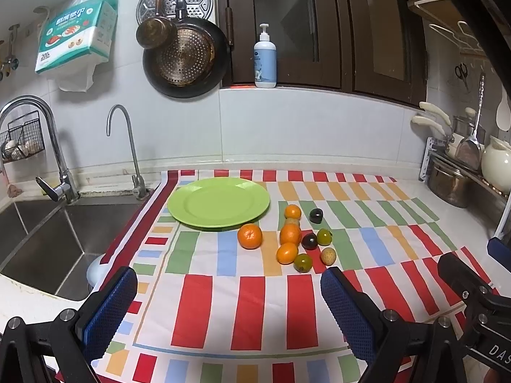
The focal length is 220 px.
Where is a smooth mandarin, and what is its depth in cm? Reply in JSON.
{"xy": [249, 236], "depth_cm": 34.5}
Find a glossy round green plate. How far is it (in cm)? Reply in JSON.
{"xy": [218, 202], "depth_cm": 48.8}
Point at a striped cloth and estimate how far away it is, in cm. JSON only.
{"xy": [249, 306], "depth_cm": 25.9}
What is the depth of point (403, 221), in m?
0.388
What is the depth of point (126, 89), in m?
0.517
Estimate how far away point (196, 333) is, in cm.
22.7
